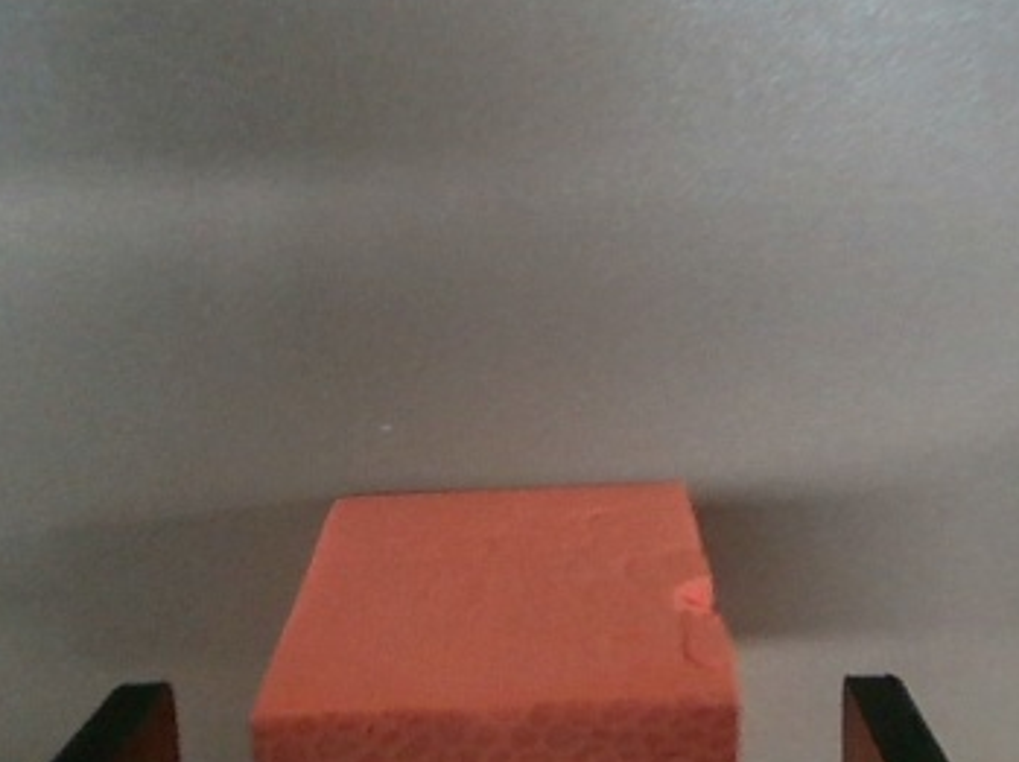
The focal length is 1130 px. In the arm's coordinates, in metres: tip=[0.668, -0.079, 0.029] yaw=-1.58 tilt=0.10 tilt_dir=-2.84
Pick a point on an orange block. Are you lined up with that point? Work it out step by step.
Orange block: at (497, 710)
Where the gripper would land: (514, 704)
Error right in the image ≈ 0.000 m
Error up in the image ≈ 0.018 m
Image right, in the arm's axes = (cos(yaw), sin(yaw)) = (cos(-1.58), sin(-1.58)) = (-0.009, -1.000)
Image up, in the arm's axes = (-sin(yaw), cos(yaw)) = (1.000, -0.009)
Move = error right × image right + error up × image up = 0.000 × (-0.009, -1.000) + 0.018 × (1.000, -0.009) = (0.018, 0.000) m
New position = tip + move = (0.668, -0.079) + (0.018, 0.000) = (0.686, -0.079) m
Length of the move = √(0.018² + 0.000²) = 0.018 m
Lined up (within 0.02 m)? 0.018 < 0.02, so yes
